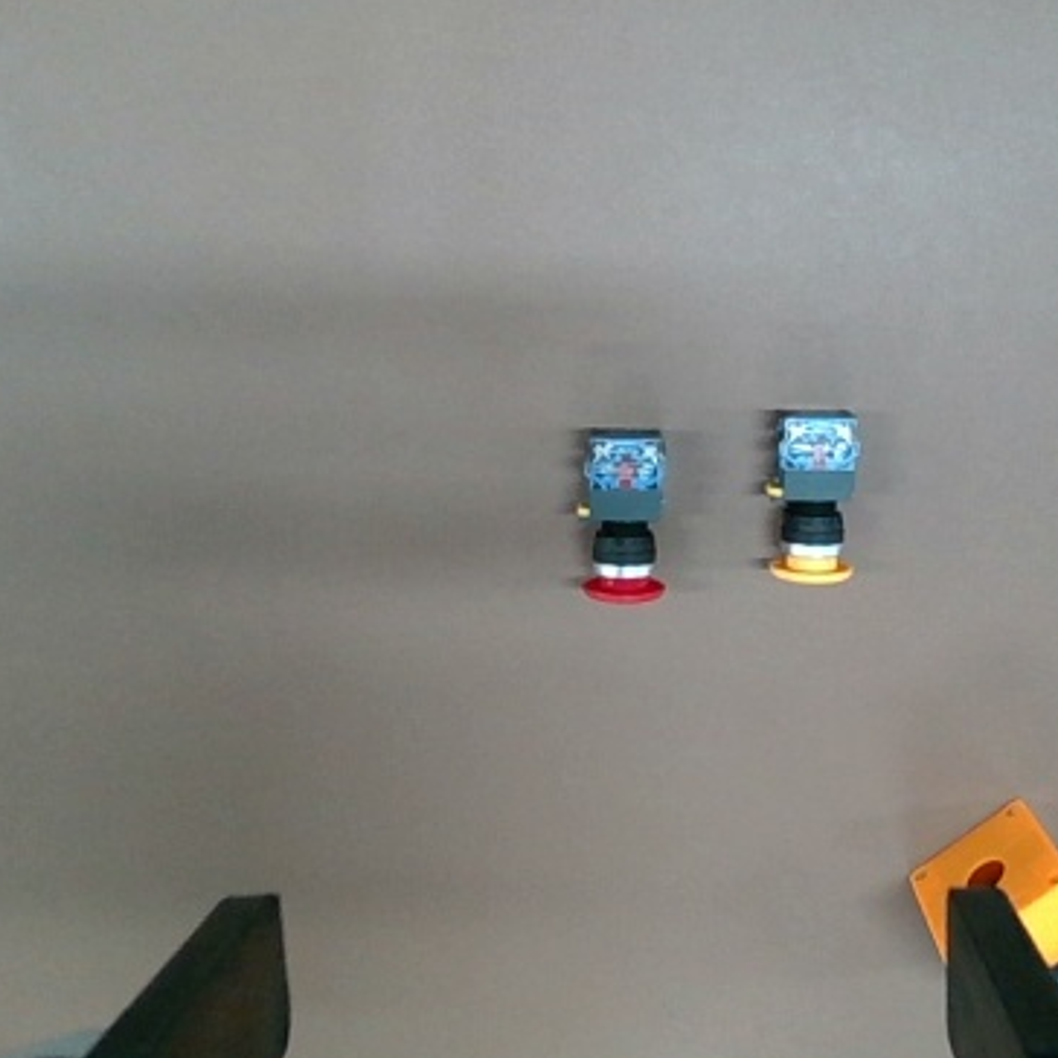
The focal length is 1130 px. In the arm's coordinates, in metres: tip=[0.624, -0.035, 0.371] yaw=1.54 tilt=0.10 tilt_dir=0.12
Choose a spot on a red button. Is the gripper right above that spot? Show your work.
Red button: pixel (623, 515)
Where the gripper would land: (645, 470)
Gap right in the image ~ -0.010 m
Gap up in the image ~ -0.020 m
Image right, in the arm's axes = (cos(yaw), sin(yaw)) = (cos(1.54), sin(1.54)) = (0.031, 1.000)
Image up, in the arm's axes = (-sin(yaw), cos(yaw)) = (-1.000, 0.031)
Move = gap right * image right + gap up * image up = -0.010 * (0.031, 1.000) + (-0.020) * (-1.000, 0.031) = (0.020, -0.011) m
Target = tip + move = (0.624, -0.035) + (0.020, -0.011) = (0.644, -0.046) m
Length of the move = sqrt(0.020**2 + (-0.011)**2) = 0.023 m
Lined up (within 0.02 m)? 0.023 >= 0.02, so no
